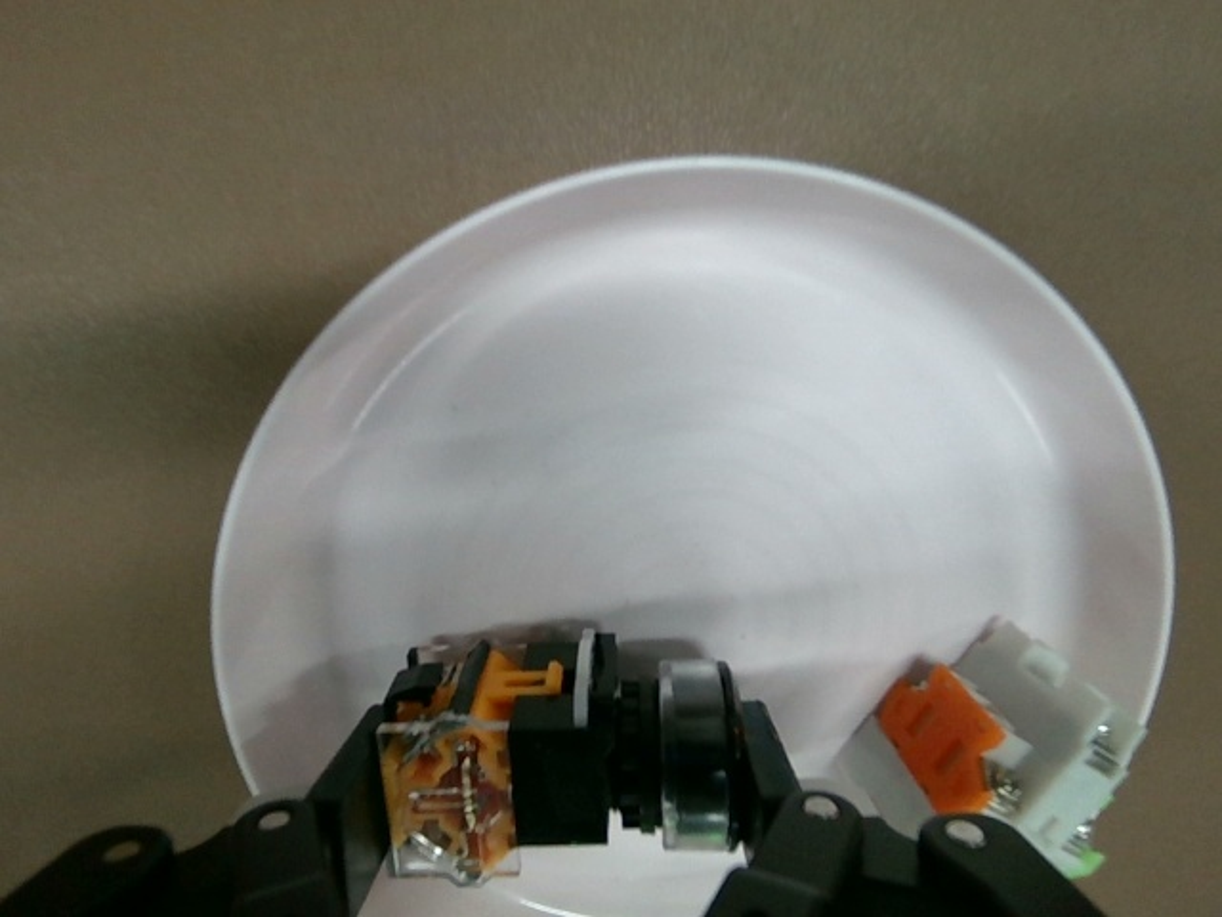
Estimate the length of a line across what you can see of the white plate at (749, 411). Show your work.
Physical span ≈ 16.6 cm
Edge pixels: (238, 481), (1152, 455)
Apparent span = √((1152 - 238)² + (481 - 455)²) = 914 px
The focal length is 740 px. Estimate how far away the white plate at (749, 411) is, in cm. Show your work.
Depth = focal length × physical span / apparent span = 740 × 16.6 / 914 = 13.4 cm
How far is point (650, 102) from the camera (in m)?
0.132
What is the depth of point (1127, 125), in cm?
13.7
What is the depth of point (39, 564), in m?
0.149
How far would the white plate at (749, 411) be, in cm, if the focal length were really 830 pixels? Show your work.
Depth = focal length × physical span / apparent span = 830 × 16.6 / 914 = 15.1 cm
